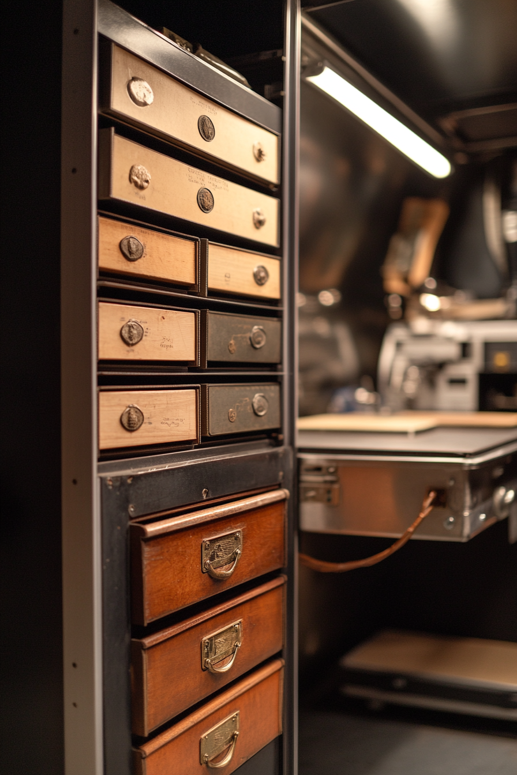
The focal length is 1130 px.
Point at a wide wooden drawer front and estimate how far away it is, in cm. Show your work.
Location: (183, 190)
Edge pixels: (99, 157), (277, 227)
Span in pixels = √((277 - 99)² + (227 - 157)²) = 191 px
True span ≈ 29.1 cm
Distance from the camera = focal length · true span / span in pixels = 1130 · 29.1 / 191 = 172.2 cm
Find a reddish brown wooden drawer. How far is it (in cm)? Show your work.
Location: (205, 553)
Edge pixels: (132, 587), (284, 515)
Span in pixels = √((284 - 132)² + (587 - 515)²) = 168 px
True span ≈ 25.6 cm
Distance from the camera = focal length · true span / span in pixels = 1130 · 25.6 / 168 = 172.2 cm
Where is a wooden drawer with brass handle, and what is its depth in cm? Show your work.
Location: (186, 116)
Edge pixels: (104, 73), (277, 166)
Span in pixels = √((277 - 104)² + (166 - 73)²) = 196 px
True span ≈ 29.9 cm
Distance from the camera = focal length · true span / span in pixels = 1130 · 29.9 / 196 = 172.4 cm
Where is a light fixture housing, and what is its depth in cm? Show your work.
Location: (381, 121)
Edge pixels: (315, 73), (449, 173)
Span in pixels = √((449 - 315)² + (173 - 73)²) = 167 px
True span ≈ 36.4 cm
Distance from the camera = focal length · true span / span in pixels = 1130 · 36.4 / 167 = 246.3 cm
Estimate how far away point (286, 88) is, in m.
1.979
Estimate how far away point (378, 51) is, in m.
2.394
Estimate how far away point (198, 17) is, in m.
1.973
